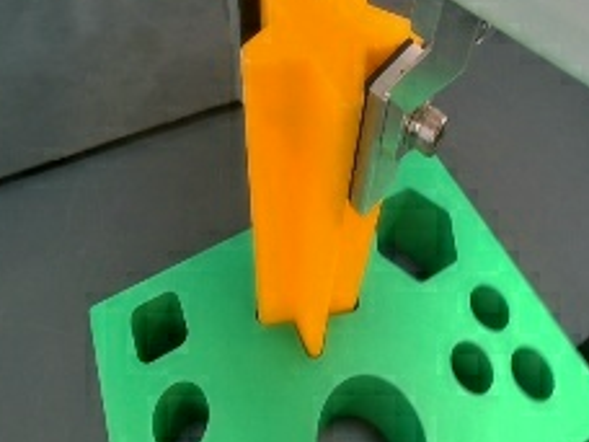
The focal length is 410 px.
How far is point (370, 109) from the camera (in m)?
0.11
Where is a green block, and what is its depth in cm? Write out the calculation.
Pixel: (484, 407)
Edge pixels: (96, 347), (572, 347)
Span in the image = 572 - 96 = 476 px
Physical span ~ 24.8 cm
Depth = focal length * physical span / span in the image = 410 * 24.8 / 476 = 21.4 cm
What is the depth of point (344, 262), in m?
0.18
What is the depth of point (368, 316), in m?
0.22
